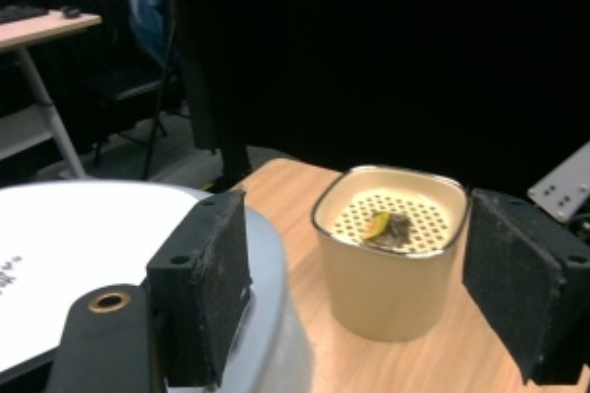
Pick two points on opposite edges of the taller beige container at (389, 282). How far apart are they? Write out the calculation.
True size ≈ 18.4 cm
Edges: (365, 335), (398, 169)
Apparent size = sqrt((398 - 365)^2 + (335 - 169)^2) = 169 px
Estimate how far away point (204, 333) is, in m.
0.079
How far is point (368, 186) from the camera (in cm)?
47.6
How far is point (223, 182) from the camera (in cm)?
190.0
